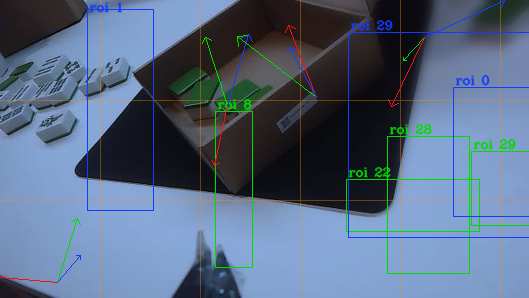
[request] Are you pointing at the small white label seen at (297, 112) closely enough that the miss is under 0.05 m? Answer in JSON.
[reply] {"estimate": false}
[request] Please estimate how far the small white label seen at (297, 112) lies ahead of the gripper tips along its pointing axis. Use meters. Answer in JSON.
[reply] {"estimate_m": 0.224}
